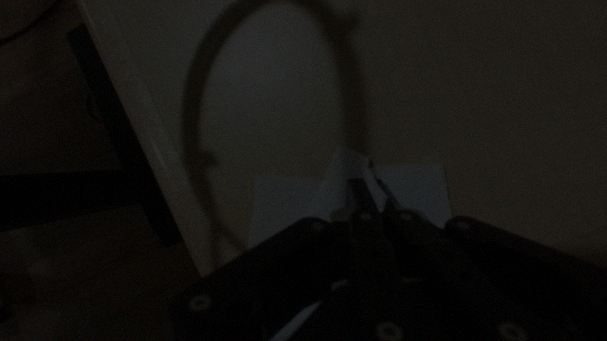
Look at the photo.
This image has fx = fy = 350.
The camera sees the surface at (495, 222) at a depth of 170 millimeters.
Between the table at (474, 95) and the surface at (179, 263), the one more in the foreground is the table at (474, 95).
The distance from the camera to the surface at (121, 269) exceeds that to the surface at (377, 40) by 864 millimeters.
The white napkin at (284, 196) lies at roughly 184 millimeters from the camera.
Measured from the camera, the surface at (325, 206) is 180 millimeters away.
